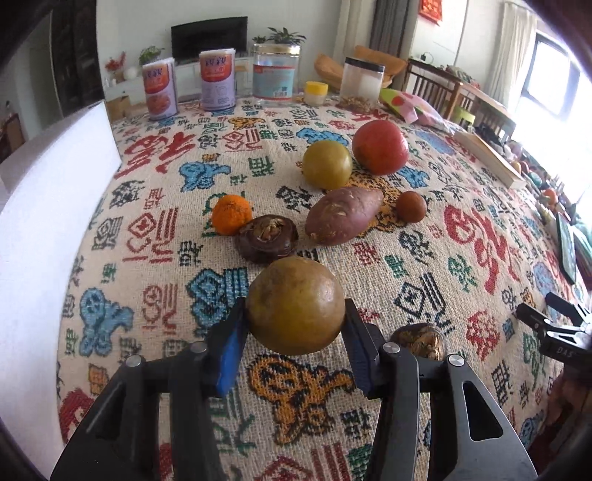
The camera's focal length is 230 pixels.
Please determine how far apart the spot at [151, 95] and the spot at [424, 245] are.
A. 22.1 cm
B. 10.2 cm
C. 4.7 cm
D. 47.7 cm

D

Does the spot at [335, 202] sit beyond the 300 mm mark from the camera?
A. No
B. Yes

A

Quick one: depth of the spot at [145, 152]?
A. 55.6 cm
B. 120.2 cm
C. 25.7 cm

C

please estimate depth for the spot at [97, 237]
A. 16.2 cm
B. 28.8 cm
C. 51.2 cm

A

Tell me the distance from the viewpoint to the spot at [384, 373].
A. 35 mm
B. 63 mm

B

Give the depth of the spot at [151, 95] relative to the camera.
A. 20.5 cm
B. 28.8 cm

B

